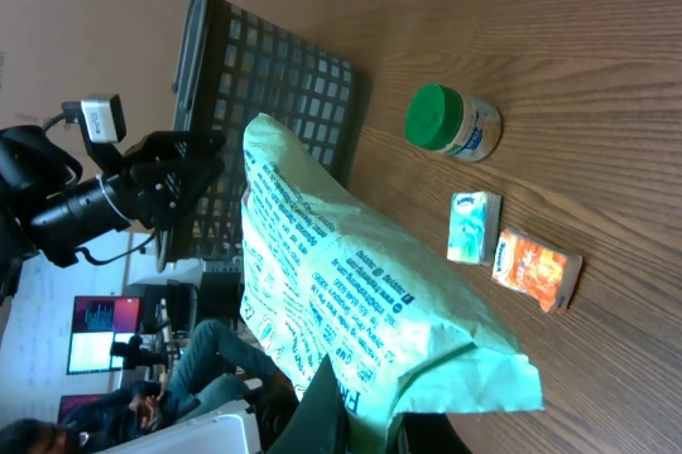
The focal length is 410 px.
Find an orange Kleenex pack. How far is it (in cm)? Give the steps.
Position in the image: (536, 269)
Endpoints: (495, 256), (574, 288)
Span in the image = √((574 - 495)² + (288 - 256)²) = 85 px
Physical span ≈ 7.2 cm
Depth = focal length × physical span / span in the image = 410 × 7.2 / 85 = 34.7 cm
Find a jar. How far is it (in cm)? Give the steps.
Position in the image: (452, 120)
Endpoints: (408, 109), (498, 138)
Span in the image = √((498 - 408)² + (138 - 109)²) = 95 px
Physical span ≈ 10.0 cm
Depth = focal length × physical span / span in the image = 410 × 10.0 / 95 = 43.2 cm
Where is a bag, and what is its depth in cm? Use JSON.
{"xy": [356, 298], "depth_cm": 7.8}
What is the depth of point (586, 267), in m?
0.344
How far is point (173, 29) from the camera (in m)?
0.806
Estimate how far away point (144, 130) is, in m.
0.827
